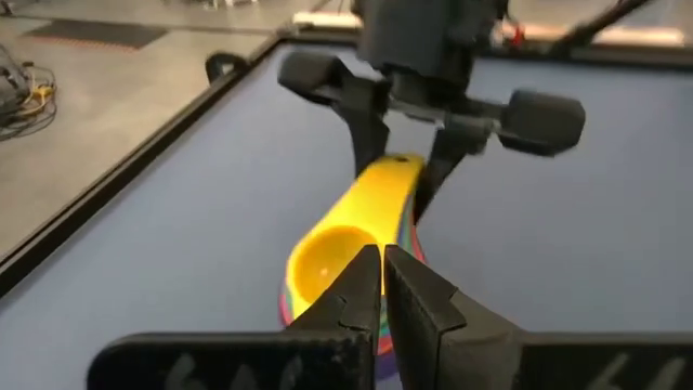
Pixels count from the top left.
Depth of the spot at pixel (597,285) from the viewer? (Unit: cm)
29.0
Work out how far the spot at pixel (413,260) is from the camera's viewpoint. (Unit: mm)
92
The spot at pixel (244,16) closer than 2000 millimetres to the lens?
no
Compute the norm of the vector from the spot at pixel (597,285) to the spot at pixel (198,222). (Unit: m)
0.381
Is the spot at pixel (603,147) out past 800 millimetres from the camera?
no
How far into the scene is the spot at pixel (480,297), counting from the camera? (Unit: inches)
11.4
